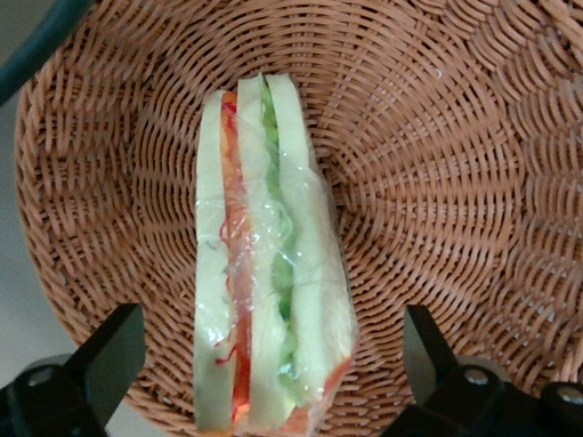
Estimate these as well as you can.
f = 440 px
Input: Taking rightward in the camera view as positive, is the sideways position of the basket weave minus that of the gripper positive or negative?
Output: Positive.
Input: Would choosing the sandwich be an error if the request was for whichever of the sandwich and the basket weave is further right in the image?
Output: Yes.
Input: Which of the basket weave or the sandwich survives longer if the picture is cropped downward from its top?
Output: The sandwich.
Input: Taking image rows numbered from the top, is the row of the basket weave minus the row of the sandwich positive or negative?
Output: Negative.
